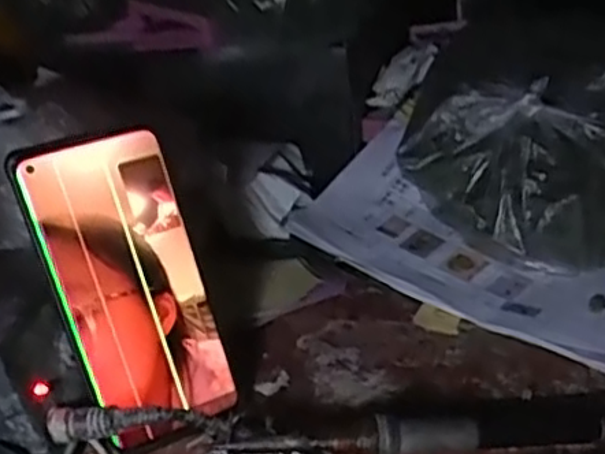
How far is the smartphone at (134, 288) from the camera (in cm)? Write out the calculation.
Edges: (77, 142), (166, 408)
Physical size across the line of sight ≈ 14.0 cm
Apparent size = sqrt((166 - 77)^2 + (408 - 142)^2) = 280 px
Focal length ≈ 810 px
Distance from the camera = focal length * physical size / apparent size = 810 * 14.0 / 280 = 40.5 cm
